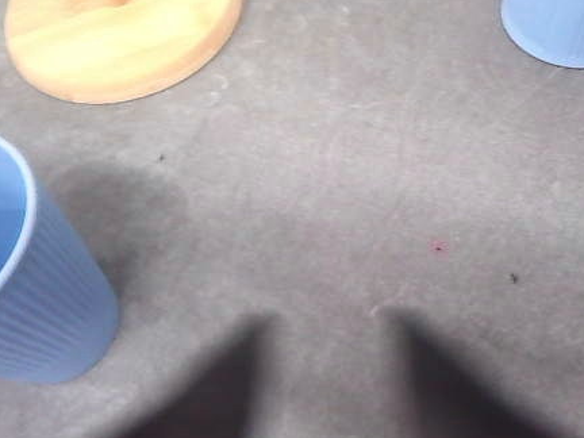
what is distance of the spot at (158, 353) to the camera
Say it as you would aloud.
Two hundred ninety-two millimetres.
I'd like the distance from the camera to the spot at (375, 381). Say it as you would aloud.
Two hundred seventy-one millimetres.
If you measured straight from the spot at (287, 33) to the spot at (6, 20) with a ruler, what would you get? Say it as you would aloud.
One hundred seventy-six millimetres.
Relative to the camera, is the spot at (567, 62) farther off than the spot at (6, 20)? (Y/N)
N.
Range to the spot at (556, 264)? Say it as you would aloud.
Two hundred eighty-two millimetres.
Q: distance between the spot at (158, 353) and the spot at (375, 381)? Say it as you would aloud.
One hundred millimetres.
